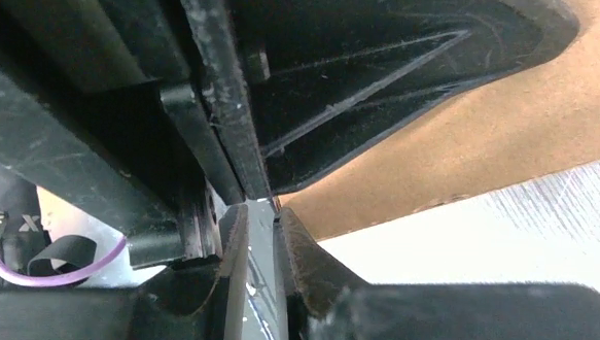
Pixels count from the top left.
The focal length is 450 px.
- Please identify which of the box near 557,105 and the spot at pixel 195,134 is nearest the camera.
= spot at pixel 195,134
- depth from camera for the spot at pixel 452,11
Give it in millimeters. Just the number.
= 76
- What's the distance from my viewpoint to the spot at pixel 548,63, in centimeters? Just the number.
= 11.2
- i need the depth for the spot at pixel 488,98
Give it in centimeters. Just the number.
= 11.9
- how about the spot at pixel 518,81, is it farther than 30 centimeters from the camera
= No
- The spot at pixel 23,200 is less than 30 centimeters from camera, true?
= No
